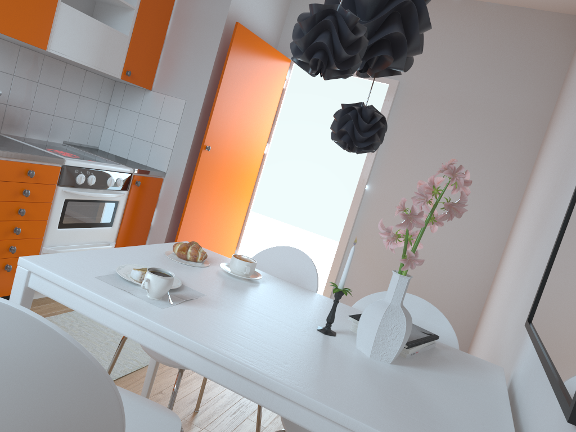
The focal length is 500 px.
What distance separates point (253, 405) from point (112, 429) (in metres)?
1.72

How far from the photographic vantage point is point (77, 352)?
812 mm

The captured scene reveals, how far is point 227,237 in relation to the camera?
167 inches

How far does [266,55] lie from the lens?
391 cm

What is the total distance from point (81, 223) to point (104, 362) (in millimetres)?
970

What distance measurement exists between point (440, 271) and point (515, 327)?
78.6 inches

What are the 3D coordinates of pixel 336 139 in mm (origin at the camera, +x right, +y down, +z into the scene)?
(199, -223, 1559)

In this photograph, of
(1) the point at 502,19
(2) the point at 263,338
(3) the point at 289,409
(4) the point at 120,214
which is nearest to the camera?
(3) the point at 289,409

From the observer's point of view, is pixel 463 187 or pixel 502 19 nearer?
pixel 463 187

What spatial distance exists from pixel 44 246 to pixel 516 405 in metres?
2.49

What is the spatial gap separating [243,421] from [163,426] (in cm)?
112

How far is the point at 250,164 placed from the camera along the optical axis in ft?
13.8

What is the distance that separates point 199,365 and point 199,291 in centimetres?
38

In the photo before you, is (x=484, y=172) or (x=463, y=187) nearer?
(x=463, y=187)

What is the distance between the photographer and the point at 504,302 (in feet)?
8.19

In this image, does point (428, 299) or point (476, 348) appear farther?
point (428, 299)

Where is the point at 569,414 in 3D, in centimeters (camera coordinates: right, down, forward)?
(51, 35, 85)

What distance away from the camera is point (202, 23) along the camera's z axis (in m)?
3.59

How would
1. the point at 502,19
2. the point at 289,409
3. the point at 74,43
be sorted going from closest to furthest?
the point at 289,409, the point at 74,43, the point at 502,19

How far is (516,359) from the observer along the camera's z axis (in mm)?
1625

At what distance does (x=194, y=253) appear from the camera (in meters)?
1.76

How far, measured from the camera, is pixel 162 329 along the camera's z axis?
3.78 feet

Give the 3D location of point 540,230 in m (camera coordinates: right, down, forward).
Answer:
(1.13, 0.09, 2.11)
